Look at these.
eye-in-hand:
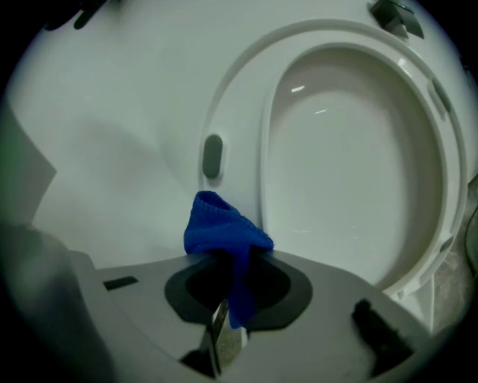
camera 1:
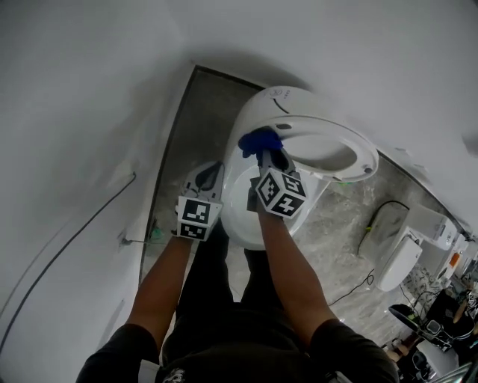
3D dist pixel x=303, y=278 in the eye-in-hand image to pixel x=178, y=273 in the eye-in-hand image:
7.0 centimeters
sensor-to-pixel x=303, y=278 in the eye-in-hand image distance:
4.7 centimeters
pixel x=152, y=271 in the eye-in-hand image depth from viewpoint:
4.5 centimeters
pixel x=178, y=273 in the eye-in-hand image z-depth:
5.0 centimeters
